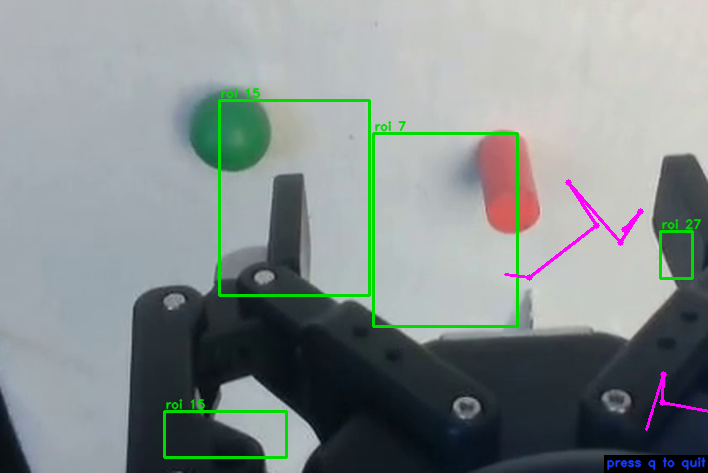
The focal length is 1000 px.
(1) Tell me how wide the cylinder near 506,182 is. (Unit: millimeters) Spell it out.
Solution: Twenty-seven millimetres.
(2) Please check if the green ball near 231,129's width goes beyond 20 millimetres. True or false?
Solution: True.
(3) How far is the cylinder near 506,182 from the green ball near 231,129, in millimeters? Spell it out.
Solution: One hundred fifty millimetres.
